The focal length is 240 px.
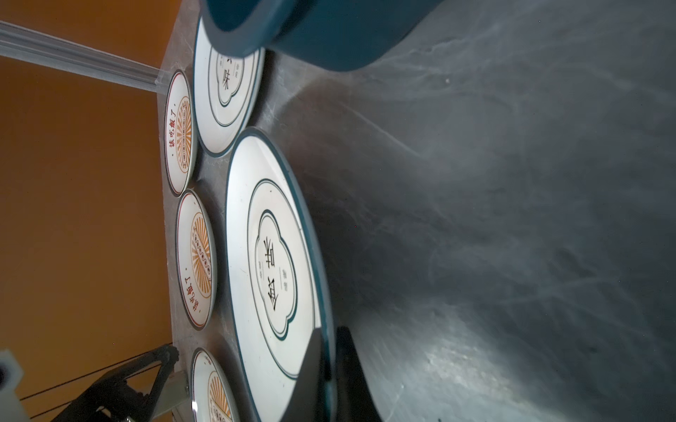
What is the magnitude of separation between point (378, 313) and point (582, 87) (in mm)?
119

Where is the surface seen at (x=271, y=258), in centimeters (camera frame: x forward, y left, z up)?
(15.7, 3.9, -3.3)

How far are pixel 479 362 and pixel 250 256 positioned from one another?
159mm

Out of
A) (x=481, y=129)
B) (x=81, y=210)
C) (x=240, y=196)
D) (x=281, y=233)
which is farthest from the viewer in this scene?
(x=81, y=210)

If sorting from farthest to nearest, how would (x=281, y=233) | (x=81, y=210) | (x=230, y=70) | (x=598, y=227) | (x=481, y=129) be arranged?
1. (x=81, y=210)
2. (x=230, y=70)
3. (x=281, y=233)
4. (x=481, y=129)
5. (x=598, y=227)

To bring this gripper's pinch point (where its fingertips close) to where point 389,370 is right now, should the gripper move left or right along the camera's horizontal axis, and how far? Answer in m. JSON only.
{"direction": "right", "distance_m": 0.033}

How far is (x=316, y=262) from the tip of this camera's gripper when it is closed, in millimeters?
35

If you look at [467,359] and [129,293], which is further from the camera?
[129,293]

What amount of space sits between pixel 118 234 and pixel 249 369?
52.8cm

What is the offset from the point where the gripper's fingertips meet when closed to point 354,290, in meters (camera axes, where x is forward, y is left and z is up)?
(0.049, -0.016, 0.002)

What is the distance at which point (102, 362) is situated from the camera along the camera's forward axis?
487 mm

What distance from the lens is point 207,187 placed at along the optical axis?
0.332 metres

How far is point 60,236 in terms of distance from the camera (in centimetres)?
47.1

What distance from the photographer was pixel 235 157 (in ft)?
0.567

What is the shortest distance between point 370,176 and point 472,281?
0.220ft

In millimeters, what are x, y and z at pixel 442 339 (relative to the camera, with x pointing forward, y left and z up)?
(107, -50, -57)

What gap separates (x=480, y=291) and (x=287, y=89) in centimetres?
17.7

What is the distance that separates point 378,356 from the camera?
0.132 metres

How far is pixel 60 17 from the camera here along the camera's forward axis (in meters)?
0.448

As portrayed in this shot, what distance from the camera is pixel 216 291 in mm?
283

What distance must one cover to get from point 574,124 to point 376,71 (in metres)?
0.086

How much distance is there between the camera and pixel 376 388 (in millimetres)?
133

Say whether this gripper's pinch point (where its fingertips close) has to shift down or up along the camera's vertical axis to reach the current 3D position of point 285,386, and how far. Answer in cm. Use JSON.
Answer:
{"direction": "down", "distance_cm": 6.2}

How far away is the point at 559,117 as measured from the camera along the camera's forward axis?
0.255 feet

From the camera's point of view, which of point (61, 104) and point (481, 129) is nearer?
point (481, 129)

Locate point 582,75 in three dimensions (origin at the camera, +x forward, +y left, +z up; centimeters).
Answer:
(7.4, -7.9, 3.7)
